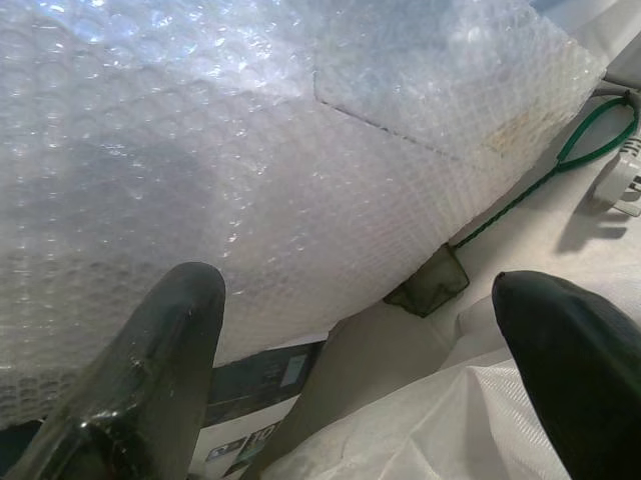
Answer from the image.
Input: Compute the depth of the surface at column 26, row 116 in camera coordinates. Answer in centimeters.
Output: 11.6 cm.
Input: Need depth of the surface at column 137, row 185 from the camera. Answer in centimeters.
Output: 14.4 cm.
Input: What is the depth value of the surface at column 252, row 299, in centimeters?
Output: 22.3 cm.
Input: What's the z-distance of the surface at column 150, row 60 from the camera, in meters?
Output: 0.122 m.
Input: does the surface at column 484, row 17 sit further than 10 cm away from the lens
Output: Yes.
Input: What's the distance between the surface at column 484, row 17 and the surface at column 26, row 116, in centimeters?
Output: 19.5 cm.
